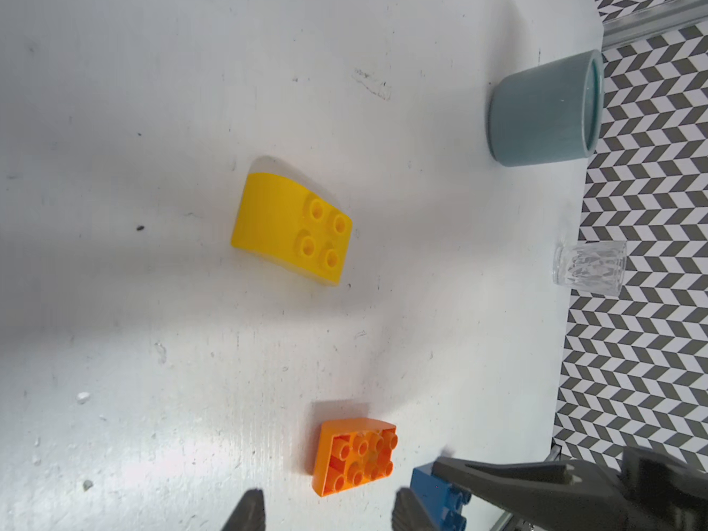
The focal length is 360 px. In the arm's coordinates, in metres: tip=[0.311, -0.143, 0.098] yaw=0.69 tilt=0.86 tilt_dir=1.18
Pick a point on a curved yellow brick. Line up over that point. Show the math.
Curved yellow brick: at (290, 220)
Where the gripper would land: (172, 405)
Offset right in the image ≈ 0.049 m
Offset up in the image ≈ 0.072 m
Image right, in the arm's axes = (cos(yaw), sin(yaw)) = (cos(0.69), sin(0.69)) = (0.771, 0.637)
Image up, in the arm's axes = (-sin(yaw), cos(yaw)) = (-0.637, 0.771)
Move = offset right × image right + offset up × image up = 0.049 × (0.771, 0.637) + 0.072 × (-0.637, 0.771) = (-0.008, 0.087) m
New position = tip + move = (0.311, -0.143) + (-0.008, 0.087) = (0.303, -0.056) m
Length of the move = √((-0.008)² + 0.087²) = 0.087 m
Lined up already (within 0.02 m)? 0.087 ≥ 0.02, so no
